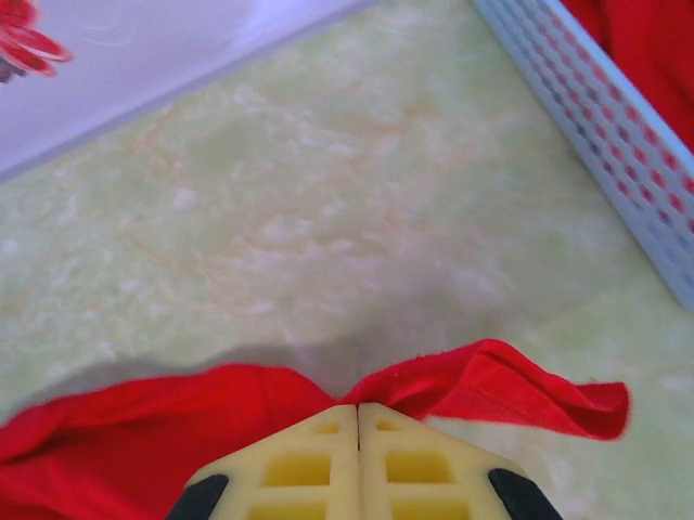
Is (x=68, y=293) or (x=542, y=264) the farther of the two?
(x=68, y=293)

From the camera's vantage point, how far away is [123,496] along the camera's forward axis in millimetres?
239

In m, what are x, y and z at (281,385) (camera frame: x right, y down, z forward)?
(-0.041, 0.074, 0.250)

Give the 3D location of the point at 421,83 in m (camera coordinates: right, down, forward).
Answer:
(0.056, -0.138, 0.329)

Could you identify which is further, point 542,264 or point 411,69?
point 411,69

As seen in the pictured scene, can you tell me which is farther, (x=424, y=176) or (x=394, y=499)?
(x=424, y=176)

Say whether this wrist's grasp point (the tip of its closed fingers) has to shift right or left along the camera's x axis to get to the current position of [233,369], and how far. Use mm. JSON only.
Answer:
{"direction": "left", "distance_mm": 74}

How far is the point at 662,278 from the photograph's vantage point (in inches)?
9.12

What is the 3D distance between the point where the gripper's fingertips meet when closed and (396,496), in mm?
35

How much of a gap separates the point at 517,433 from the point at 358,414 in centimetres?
17.3

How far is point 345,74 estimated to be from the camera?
355mm

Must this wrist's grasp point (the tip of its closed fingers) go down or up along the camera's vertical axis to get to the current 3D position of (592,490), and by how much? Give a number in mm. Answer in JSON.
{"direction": "down", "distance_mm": 76}

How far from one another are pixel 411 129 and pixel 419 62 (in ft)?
0.219

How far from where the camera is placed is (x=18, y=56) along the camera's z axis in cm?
36.5

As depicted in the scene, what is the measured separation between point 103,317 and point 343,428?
311mm

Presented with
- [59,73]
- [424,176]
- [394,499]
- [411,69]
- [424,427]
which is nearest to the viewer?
[394,499]

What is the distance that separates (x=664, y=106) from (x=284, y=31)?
0.320 meters

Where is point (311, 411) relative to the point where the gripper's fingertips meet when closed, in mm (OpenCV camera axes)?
(-24, 49, 146)

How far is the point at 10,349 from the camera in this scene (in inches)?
13.31

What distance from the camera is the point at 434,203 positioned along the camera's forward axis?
287 mm

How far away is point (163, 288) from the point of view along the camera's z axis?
1.050 feet

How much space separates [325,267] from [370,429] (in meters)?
0.215

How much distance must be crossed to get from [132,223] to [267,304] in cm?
15.5

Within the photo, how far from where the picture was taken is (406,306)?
0.265 m

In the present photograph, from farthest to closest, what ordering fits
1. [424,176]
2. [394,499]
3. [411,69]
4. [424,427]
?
[411,69]
[424,176]
[424,427]
[394,499]

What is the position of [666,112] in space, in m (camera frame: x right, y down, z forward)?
(0.171, -0.080, 0.226)

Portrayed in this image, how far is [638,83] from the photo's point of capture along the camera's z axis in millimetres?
232
